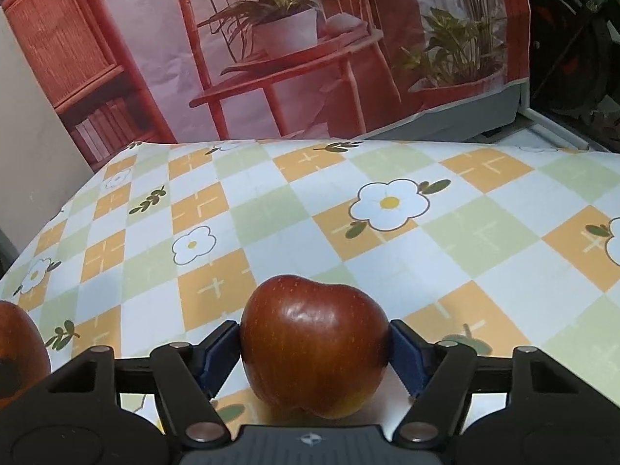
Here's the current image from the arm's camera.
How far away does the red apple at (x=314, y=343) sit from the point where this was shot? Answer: about 11.5 cm
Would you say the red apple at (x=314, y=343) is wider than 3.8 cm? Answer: yes
